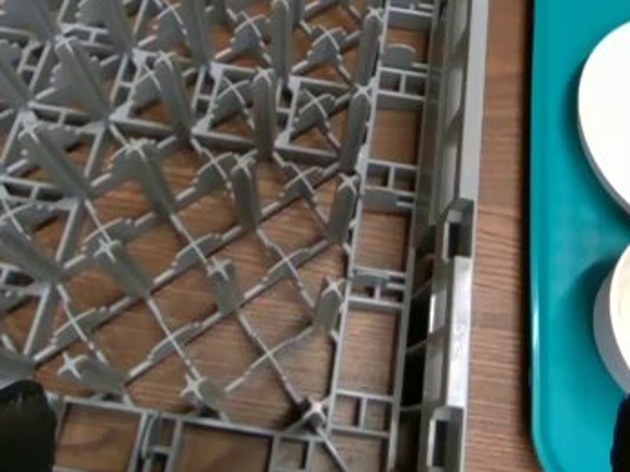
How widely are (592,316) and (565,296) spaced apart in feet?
0.06

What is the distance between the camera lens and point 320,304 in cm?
30.9

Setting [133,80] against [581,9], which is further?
[581,9]

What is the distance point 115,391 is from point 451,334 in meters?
0.17

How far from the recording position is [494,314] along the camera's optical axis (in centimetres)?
36.1

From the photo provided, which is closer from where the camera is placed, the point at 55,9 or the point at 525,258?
the point at 525,258

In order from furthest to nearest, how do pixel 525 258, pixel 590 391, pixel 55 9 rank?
pixel 55 9 → pixel 525 258 → pixel 590 391

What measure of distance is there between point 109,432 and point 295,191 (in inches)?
6.68

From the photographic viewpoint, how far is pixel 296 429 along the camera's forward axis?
12.64 inches

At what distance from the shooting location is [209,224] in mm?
367

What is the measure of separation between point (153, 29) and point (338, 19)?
0.13 m

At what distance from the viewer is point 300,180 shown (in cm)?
35.6

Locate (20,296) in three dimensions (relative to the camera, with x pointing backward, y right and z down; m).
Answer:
(-0.337, -0.164, 0.034)

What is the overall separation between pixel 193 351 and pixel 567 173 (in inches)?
10.57

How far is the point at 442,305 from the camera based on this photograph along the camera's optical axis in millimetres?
279

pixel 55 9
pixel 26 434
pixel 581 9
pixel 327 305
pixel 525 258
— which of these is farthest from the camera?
pixel 581 9

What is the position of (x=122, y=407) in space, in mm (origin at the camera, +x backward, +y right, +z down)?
(-320, -102, 91)

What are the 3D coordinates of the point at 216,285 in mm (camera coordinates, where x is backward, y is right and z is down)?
(-294, -48, 24)

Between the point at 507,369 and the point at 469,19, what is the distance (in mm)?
203

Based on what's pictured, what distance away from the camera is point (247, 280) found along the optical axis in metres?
0.36

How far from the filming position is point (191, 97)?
38.8cm

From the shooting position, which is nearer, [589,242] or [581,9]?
[589,242]

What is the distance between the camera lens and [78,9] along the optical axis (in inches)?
15.67
